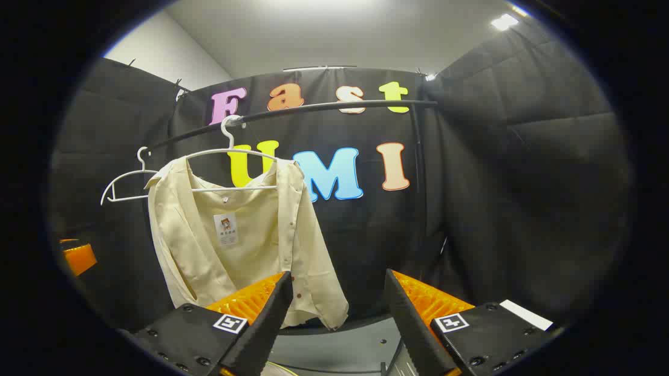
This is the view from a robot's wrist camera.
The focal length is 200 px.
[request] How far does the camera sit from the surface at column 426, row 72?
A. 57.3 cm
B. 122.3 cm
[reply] B
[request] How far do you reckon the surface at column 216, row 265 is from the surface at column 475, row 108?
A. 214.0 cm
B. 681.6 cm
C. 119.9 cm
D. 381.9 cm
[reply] C
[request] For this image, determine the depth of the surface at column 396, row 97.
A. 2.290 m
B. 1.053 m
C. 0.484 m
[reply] B
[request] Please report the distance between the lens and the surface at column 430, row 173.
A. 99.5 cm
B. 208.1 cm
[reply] A
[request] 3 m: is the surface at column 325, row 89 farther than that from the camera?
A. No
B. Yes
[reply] A
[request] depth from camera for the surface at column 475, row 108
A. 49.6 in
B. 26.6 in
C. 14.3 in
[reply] B
